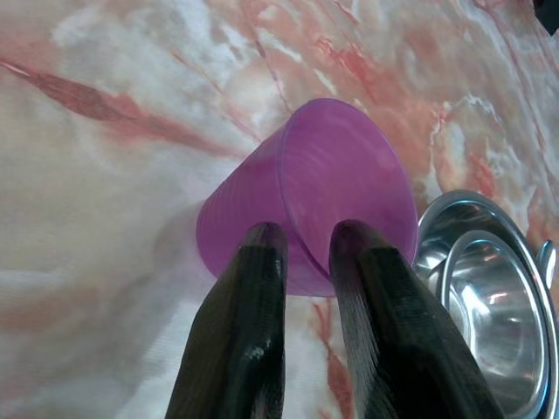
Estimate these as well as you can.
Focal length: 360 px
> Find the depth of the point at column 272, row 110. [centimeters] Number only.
22.3
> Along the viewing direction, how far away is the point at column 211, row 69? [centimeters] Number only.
20.7
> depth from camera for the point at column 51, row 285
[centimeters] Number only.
13.1
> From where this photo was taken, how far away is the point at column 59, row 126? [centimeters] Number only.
15.2
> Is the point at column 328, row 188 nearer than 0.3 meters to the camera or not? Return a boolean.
true
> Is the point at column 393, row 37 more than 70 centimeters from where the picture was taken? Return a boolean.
false
